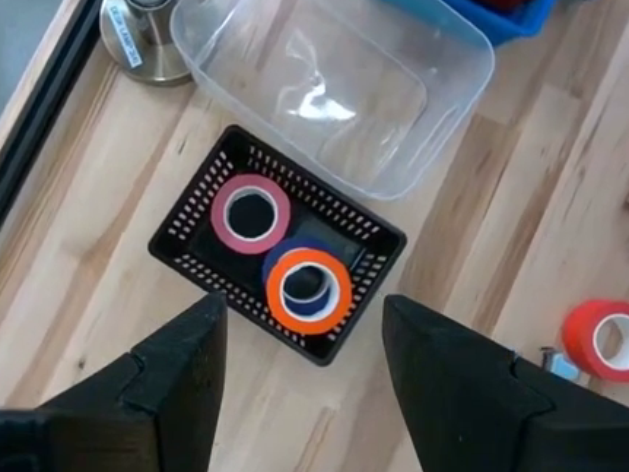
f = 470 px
Which one is farther, camera-wise: the spot at pixel (10, 37) or the spot at pixel (175, 326)? Reply in plain English.
Answer:
I'd go with the spot at pixel (10, 37).
Depth-wise, which is further back, the spot at pixel (5, 15) or the spot at pixel (458, 392)? Reply in plain English.
Answer:
The spot at pixel (5, 15) is more distant.
distance from camera to the spot at pixel (606, 143)? A rough figure will do. Reply in plain English.
Answer:
It's roughly 429 millimetres from the lens.
Which one is more in the foreground, the spot at pixel (202, 417) or the spot at pixel (434, 254)? Reply in plain English.
Answer:
The spot at pixel (202, 417) is nearer the lens.
